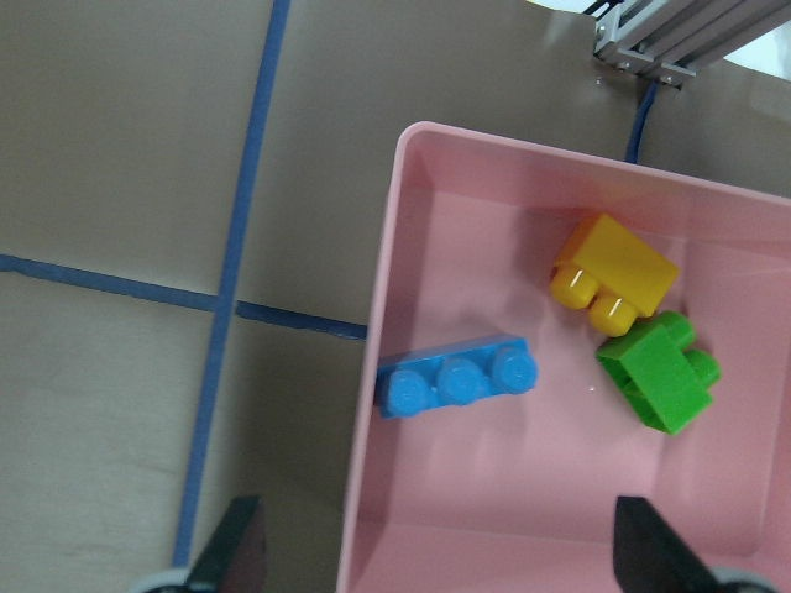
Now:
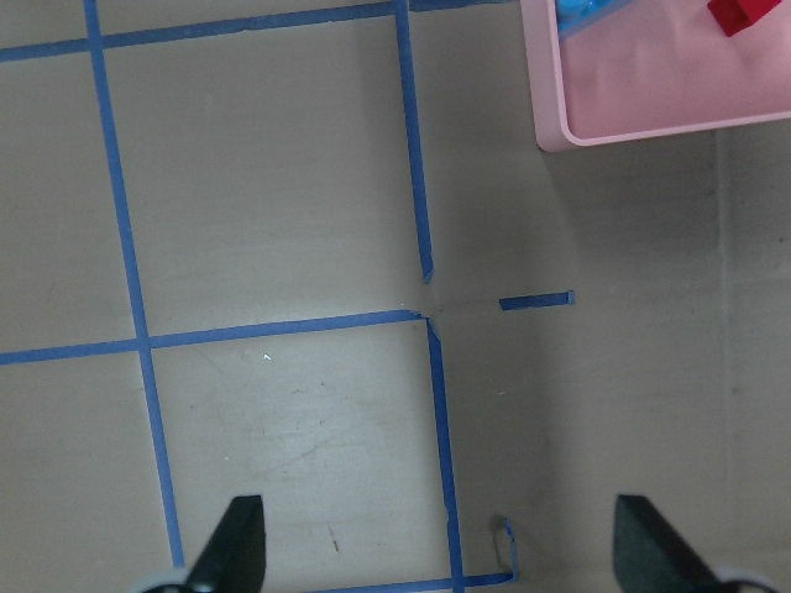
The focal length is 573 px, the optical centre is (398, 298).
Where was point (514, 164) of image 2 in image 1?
[306, 525]
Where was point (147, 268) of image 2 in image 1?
out of view
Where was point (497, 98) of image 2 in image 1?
[307, 443]
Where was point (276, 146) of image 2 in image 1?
[8, 424]
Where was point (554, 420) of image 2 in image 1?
out of view
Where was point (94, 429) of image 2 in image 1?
out of view
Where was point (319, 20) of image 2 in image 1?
[117, 290]
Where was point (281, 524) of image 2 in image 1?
out of view
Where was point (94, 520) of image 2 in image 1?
out of view
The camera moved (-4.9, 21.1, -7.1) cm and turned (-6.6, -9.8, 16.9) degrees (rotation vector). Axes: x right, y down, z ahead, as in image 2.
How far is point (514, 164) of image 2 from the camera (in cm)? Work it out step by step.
In image 1: (306, 525)
Lens distortion: small
With the camera's turn undone = (306, 525) rotated by (6.6, 9.8, -16.9) degrees = (463, 454)
Shift in y = 454 - 164 = 290 px
Pixels from centre = 454 - 298 = 156 px
Depth = (focal length · move down - pixels from centre · move ahead) / shift = (573 · 21.1 - 156 · (-7.1)) / 290 = (12090.3 - (-1107.6)) / 290 = 13197.9 / 290 = 45.5 cm
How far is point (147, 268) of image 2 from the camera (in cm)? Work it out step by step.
In image 1: out of view, so can't triangulate
Depth by eye ≈ 46.7 cm
